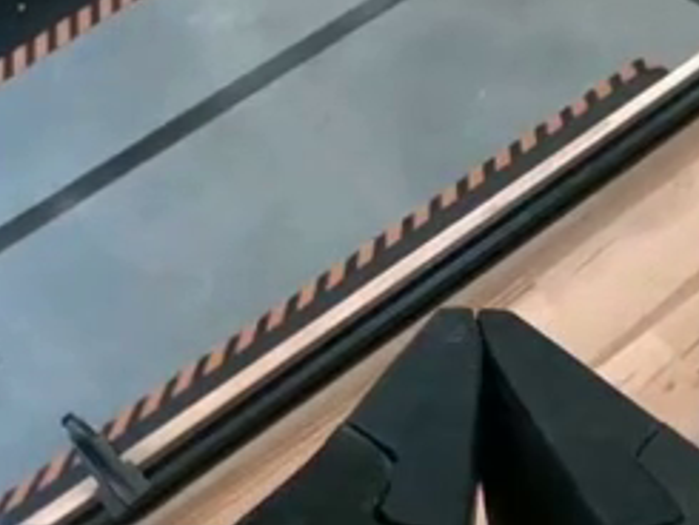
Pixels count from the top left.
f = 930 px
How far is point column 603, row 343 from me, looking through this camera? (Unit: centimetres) Roughly 53.2 centimetres.
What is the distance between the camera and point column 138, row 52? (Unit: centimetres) 228.9 centimetres.
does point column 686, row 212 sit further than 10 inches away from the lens Yep
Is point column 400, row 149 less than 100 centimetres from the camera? Nope
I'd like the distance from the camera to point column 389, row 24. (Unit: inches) About 83.4 inches from the camera.
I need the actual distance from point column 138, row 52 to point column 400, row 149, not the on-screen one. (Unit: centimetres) Best guess: 80.8 centimetres.
